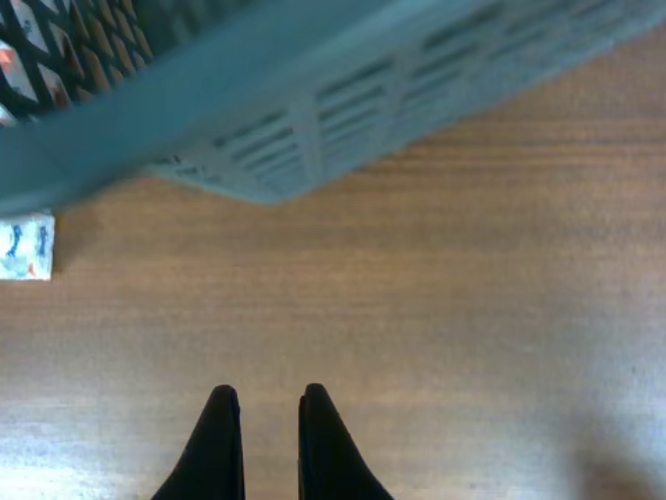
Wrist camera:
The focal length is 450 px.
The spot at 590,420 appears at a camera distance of 33.3 centimeters.
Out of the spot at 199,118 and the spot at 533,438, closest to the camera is the spot at 199,118.
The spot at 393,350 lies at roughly 34.3 centimeters from the camera.
